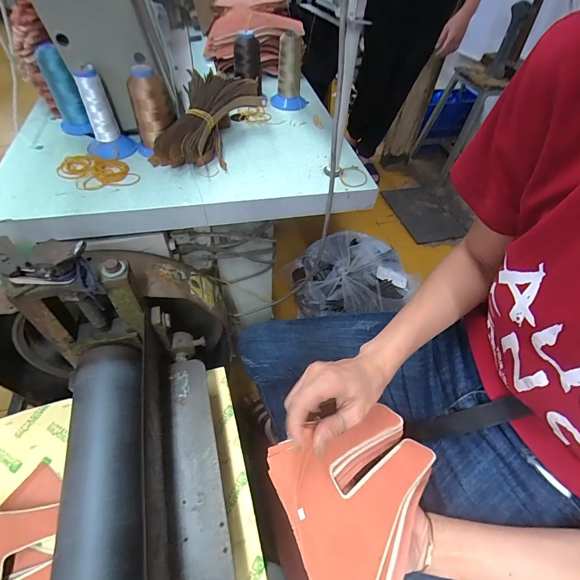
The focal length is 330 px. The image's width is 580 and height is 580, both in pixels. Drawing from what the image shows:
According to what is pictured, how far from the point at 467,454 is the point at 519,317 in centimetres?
20.5

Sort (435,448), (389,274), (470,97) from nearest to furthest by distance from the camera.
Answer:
1. (435,448)
2. (389,274)
3. (470,97)

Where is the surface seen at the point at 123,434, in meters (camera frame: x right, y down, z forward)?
(-0.176, 0.153, 0.350)

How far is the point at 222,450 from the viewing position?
1.580 ft

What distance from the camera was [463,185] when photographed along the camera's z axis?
0.337 metres

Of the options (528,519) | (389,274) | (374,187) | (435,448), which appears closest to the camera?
(528,519)

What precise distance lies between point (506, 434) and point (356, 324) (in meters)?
0.250

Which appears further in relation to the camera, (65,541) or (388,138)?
(388,138)

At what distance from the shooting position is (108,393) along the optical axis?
36.9 cm

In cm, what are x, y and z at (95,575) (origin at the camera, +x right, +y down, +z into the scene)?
(-16.1, 23.7, 27.5)

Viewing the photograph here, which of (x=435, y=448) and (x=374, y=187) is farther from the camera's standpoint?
(x=374, y=187)

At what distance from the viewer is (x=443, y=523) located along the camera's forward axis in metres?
0.342

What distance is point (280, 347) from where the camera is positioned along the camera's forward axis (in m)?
0.595

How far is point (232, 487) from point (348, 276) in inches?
28.68

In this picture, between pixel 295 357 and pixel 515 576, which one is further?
pixel 295 357

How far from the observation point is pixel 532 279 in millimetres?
255

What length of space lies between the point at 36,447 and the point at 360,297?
0.810 metres

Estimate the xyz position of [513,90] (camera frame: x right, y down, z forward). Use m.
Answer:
(0.162, -0.145, 0.240)

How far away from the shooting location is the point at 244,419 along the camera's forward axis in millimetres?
940

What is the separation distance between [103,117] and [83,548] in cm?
51.0

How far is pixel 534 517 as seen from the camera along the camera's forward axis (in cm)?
33.9

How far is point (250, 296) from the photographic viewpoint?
0.791 meters

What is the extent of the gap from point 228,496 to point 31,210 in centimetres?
45.2
